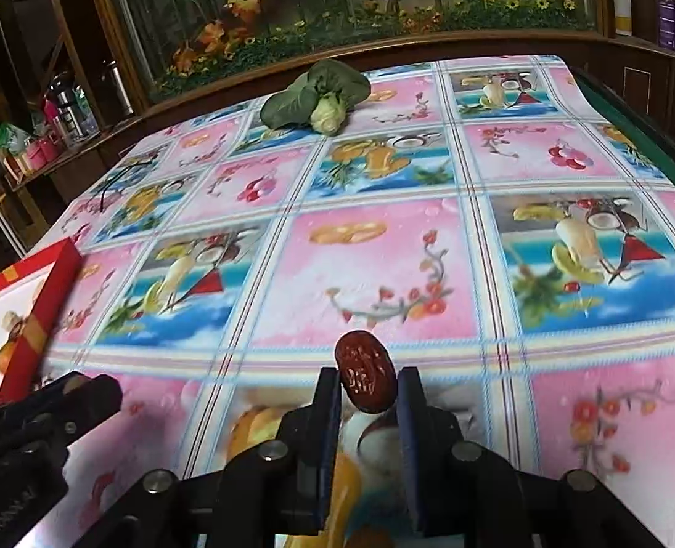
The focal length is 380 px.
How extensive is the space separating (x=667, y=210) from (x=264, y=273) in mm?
295

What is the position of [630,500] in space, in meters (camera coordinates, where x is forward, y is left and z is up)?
(0.090, -0.107, -0.085)

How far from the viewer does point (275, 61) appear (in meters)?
1.173

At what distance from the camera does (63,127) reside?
1.387m

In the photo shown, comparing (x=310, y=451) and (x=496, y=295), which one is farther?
(x=496, y=295)

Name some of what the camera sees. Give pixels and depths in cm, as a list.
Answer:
- dark red date (364, 379): 10.7 cm

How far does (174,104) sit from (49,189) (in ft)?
3.563

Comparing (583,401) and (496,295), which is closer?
(583,401)

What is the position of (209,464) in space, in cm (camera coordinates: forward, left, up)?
(15.3, 6.1, -8.7)

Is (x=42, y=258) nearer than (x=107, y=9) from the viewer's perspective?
Yes

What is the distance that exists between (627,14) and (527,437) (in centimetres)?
161.1

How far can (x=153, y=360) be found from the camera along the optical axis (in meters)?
0.214

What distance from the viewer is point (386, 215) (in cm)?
26.3

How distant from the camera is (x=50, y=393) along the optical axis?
0.432 feet

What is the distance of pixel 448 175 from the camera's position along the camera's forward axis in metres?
0.288

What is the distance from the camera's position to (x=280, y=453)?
7.0cm

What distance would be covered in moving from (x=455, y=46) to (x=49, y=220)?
2.182m

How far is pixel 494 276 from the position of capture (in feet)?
0.644
